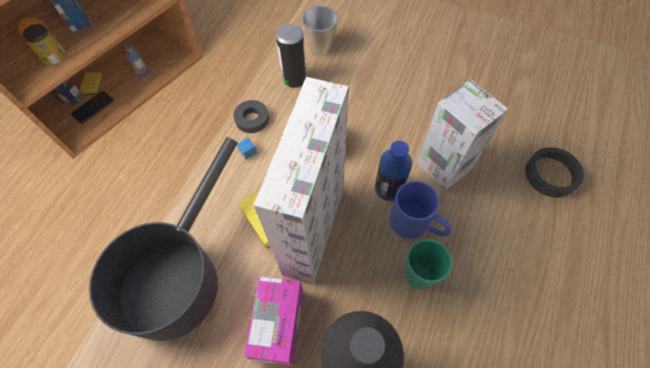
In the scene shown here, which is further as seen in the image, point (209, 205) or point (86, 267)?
point (86, 267)

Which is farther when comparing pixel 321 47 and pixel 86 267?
pixel 86 267

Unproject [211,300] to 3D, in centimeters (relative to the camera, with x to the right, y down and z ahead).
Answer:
(-18.5, 18.9, 67.4)

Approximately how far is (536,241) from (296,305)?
17.34 inches

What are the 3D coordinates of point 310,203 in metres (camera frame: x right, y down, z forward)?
(-0.016, 0.022, 0.469)

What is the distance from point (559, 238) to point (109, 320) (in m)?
0.75

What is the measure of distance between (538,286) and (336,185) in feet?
1.26

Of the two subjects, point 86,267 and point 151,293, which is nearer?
point 151,293

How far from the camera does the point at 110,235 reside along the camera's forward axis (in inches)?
55.58

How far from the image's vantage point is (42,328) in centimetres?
127.5

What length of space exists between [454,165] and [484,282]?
20.4 cm

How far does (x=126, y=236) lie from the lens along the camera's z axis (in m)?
0.66

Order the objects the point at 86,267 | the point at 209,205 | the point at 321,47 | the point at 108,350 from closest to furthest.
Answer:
the point at 108,350
the point at 209,205
the point at 321,47
the point at 86,267

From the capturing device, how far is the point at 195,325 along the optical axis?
665mm

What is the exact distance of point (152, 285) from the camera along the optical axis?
0.70 metres

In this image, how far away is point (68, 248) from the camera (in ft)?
4.57

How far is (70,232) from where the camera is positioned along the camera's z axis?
1.42m

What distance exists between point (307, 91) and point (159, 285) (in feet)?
1.40

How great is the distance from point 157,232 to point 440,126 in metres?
0.50

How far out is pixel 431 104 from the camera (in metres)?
0.88

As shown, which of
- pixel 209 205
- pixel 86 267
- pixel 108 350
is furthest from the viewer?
pixel 86 267

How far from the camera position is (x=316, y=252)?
0.64m

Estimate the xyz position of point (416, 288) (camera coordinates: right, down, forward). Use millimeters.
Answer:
(154, 175, 695)
